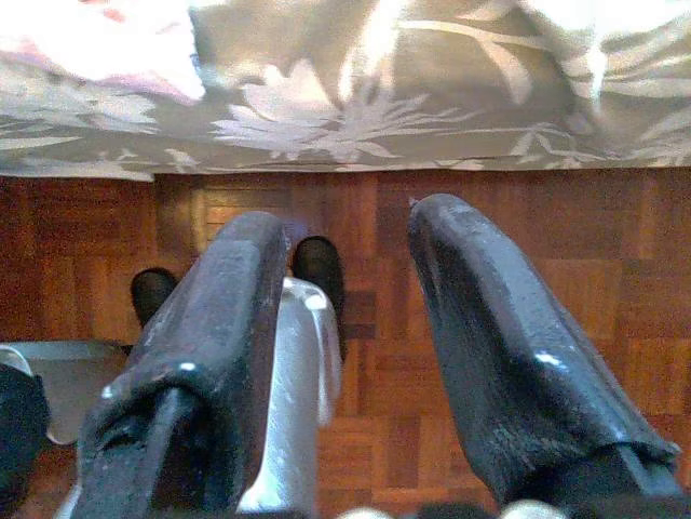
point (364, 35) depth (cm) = 25.2
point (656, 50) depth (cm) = 25.1
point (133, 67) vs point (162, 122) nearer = point (133, 67)
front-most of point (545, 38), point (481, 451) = point (481, 451)
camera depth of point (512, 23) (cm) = 23.6
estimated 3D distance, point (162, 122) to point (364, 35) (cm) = 17.3
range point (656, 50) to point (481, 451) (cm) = 28.8
